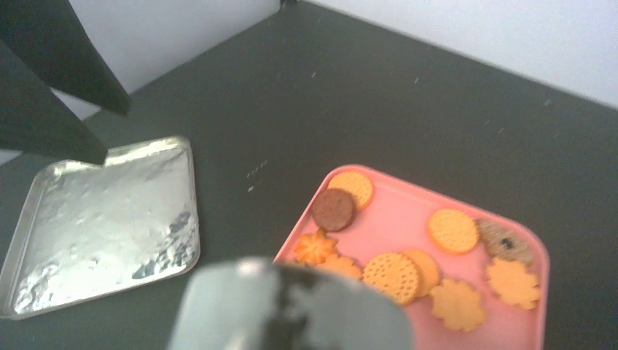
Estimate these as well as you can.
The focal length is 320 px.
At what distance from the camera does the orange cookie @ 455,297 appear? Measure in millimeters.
260
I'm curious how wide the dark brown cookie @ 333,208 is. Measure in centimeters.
4
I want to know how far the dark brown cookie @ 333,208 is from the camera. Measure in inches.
12
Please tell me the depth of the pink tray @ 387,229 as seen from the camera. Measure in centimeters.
31
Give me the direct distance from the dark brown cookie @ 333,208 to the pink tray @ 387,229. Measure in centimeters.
6
